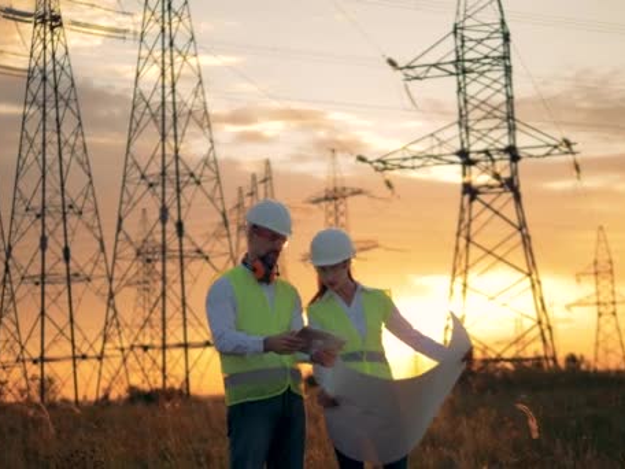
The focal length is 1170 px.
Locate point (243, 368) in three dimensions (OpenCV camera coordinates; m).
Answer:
(-0.42, 0.81, 7.11)

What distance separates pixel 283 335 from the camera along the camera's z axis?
682cm

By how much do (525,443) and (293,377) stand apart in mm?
7476

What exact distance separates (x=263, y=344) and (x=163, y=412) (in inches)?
586

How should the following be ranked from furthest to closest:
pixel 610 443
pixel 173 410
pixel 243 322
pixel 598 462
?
pixel 173 410 > pixel 610 443 > pixel 598 462 > pixel 243 322

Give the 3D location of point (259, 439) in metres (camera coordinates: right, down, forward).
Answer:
(-0.32, 1.24, 7.14)

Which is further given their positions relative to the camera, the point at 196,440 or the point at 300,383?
the point at 196,440

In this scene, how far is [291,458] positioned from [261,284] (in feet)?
3.63

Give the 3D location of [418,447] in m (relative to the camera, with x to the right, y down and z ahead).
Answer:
(1.26, 2.53, 13.91)

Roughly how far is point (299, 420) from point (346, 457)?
22.8 inches

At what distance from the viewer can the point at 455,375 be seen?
301 inches

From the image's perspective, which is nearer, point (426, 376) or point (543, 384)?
point (426, 376)

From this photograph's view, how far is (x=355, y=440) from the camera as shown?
7566 mm

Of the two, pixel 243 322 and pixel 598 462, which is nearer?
pixel 243 322

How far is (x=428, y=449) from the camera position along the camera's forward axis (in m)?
12.8

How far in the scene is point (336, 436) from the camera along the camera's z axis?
762 centimetres

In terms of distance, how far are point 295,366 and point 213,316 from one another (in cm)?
68

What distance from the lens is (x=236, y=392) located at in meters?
7.13

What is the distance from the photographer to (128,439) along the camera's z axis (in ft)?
51.4

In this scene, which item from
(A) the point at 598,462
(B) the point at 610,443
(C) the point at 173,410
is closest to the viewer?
(A) the point at 598,462

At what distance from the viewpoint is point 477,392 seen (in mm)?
23879

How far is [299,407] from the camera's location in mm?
7339

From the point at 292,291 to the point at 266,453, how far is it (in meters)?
1.02
